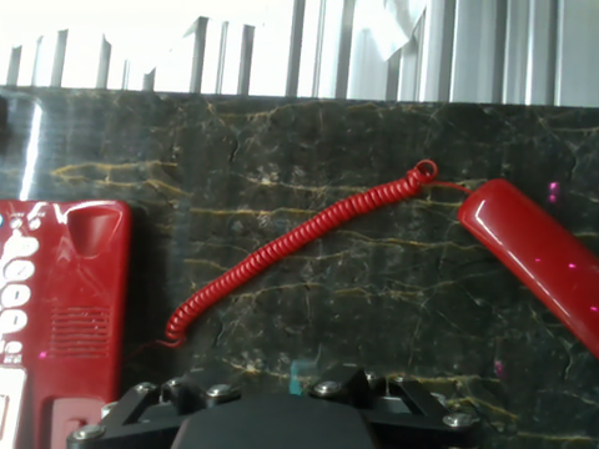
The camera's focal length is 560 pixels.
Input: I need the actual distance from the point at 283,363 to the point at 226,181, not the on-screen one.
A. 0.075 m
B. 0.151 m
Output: B.
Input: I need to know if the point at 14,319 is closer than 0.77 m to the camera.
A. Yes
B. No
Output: A.
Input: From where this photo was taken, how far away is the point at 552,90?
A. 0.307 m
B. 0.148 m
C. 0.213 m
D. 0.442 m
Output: D.
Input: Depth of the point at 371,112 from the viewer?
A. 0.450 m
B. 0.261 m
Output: A.
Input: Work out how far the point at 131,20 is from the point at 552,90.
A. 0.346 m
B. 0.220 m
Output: A.
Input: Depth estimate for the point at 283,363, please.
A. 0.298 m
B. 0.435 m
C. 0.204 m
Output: B.
